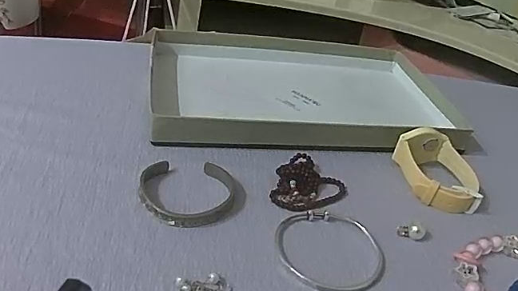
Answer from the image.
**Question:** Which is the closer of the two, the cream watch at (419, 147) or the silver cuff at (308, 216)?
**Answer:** silver cuff

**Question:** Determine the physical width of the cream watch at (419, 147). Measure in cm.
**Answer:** 8

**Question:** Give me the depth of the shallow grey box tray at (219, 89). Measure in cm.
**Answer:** 48

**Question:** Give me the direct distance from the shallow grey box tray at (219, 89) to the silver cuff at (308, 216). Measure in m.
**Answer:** 0.19

